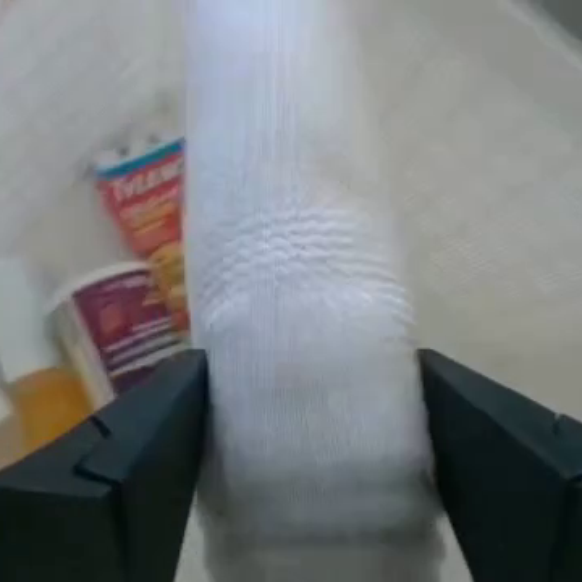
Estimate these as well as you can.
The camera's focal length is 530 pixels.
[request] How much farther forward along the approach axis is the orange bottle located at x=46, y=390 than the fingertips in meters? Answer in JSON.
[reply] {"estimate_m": 0.160}
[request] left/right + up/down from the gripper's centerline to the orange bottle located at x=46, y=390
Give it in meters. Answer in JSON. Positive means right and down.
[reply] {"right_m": -0.138, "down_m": 0.099}
